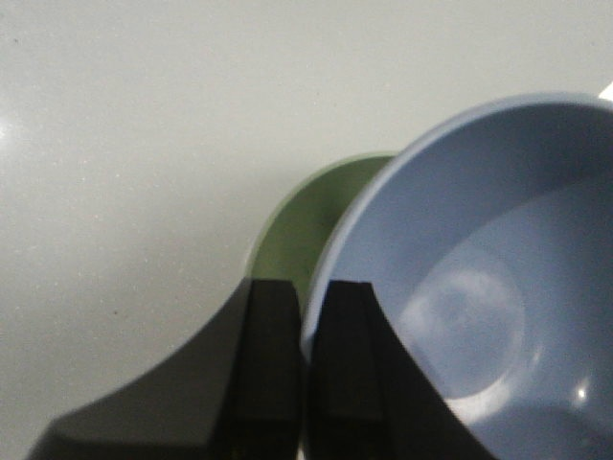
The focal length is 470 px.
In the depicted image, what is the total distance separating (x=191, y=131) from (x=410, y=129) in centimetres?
12.3

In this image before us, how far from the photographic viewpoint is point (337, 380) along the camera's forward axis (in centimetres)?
8.0

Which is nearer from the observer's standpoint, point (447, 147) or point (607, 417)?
point (447, 147)

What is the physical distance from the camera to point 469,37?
11.29 inches

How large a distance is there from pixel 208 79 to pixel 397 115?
0.353ft

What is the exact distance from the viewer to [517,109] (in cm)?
12.8

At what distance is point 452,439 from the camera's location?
0.224 feet

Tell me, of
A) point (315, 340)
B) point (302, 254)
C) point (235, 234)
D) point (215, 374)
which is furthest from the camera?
point (235, 234)

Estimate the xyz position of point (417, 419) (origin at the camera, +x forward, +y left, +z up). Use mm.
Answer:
(72, -17, -32)

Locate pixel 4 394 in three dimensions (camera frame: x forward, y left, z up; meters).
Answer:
(0.214, 0.137, -0.084)

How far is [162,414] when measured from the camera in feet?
0.213

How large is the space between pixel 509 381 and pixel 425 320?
37 millimetres

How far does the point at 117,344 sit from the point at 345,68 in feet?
0.619

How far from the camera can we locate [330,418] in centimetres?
7.2

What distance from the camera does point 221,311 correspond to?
0.098 metres

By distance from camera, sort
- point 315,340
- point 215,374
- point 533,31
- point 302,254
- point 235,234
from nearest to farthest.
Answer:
point 215,374 → point 315,340 → point 302,254 → point 235,234 → point 533,31

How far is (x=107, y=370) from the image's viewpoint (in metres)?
0.223

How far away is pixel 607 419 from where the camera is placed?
15.9 cm

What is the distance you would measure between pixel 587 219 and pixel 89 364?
0.217m

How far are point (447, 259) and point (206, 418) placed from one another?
0.120 m

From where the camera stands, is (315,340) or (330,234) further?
(330,234)

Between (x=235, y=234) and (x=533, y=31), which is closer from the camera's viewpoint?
(x=235, y=234)

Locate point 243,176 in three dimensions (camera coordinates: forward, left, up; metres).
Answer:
(0.250, 0.034, 0.017)
